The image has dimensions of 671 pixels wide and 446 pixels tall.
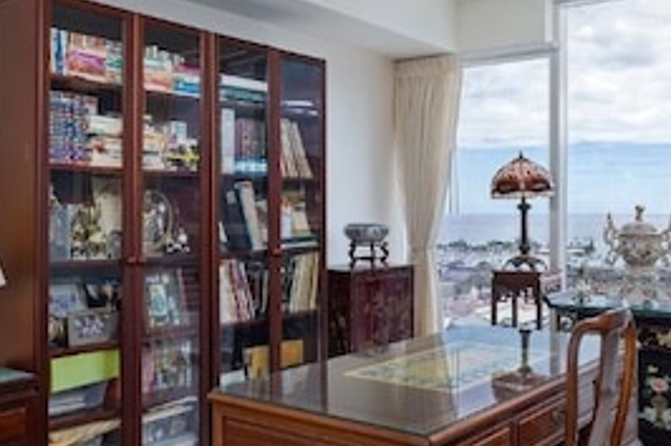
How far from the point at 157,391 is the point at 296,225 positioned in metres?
1.17

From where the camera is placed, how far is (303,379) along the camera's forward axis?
2.15 metres

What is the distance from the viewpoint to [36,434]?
9.02 ft

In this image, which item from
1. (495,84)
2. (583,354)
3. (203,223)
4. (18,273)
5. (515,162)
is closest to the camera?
(583,354)

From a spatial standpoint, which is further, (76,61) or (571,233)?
(571,233)

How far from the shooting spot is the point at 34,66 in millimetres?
2799

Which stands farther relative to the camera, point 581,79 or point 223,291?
point 581,79

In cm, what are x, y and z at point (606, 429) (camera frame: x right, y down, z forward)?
(73, 56, 202)

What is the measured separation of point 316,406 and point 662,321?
2.43 m

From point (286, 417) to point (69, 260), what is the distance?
58.4 inches

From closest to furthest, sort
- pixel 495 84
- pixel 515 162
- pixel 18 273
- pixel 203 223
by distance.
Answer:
pixel 18 273
pixel 203 223
pixel 515 162
pixel 495 84

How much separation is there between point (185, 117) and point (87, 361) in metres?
1.13

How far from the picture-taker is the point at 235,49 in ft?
11.7

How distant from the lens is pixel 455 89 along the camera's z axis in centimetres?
489

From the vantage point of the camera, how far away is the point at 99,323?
3078 millimetres

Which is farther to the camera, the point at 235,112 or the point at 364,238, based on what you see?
the point at 364,238

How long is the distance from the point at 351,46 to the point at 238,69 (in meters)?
1.33

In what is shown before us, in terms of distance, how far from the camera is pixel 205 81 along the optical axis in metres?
3.39

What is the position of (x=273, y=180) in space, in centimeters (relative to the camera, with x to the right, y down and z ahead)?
(-31, -22, 377)

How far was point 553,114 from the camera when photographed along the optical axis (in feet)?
15.0

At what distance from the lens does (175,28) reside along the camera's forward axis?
10.6 ft

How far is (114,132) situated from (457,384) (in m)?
1.79

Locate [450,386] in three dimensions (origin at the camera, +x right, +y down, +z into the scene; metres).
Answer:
(0.31, 0.45, 2.05)
